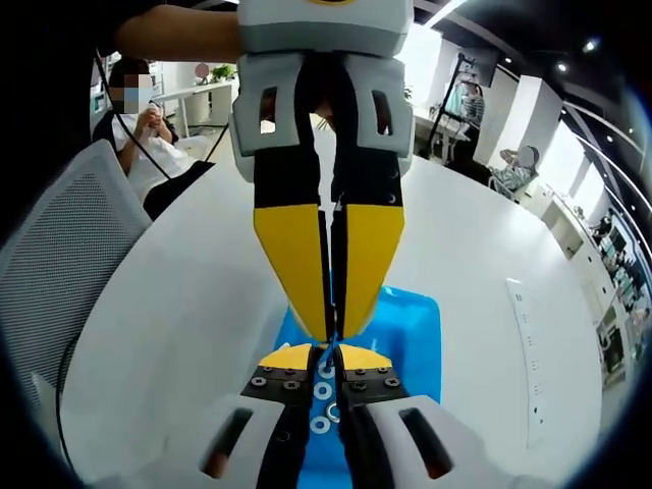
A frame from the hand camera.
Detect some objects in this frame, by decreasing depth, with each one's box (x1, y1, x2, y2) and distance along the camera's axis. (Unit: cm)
white desk: [153, 80, 234, 138], 157.4 cm
white desk: [413, 107, 470, 163], 149.7 cm
blue plastic tray: [275, 286, 441, 489], 18.8 cm
metal washer: [318, 362, 335, 379], 15.6 cm
metal washer: [314, 382, 333, 400], 14.6 cm
metal washer: [310, 416, 331, 435], 12.6 cm

